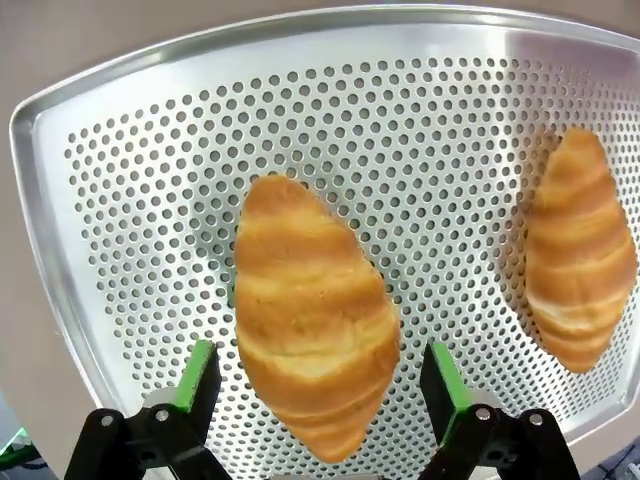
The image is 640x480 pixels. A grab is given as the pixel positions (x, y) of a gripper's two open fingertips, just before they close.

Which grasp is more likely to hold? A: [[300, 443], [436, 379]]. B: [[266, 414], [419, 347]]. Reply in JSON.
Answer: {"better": "B", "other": "off_balance"}

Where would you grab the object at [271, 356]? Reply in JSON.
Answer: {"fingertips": [[232, 369], [413, 291]]}

